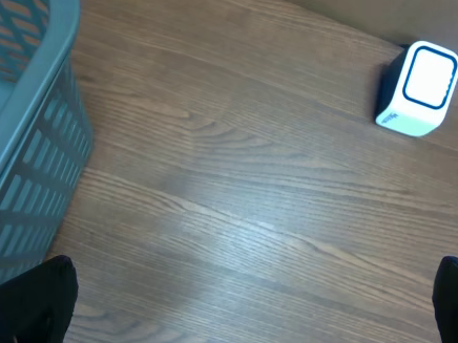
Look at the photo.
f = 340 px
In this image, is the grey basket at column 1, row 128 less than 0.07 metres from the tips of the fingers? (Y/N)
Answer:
N
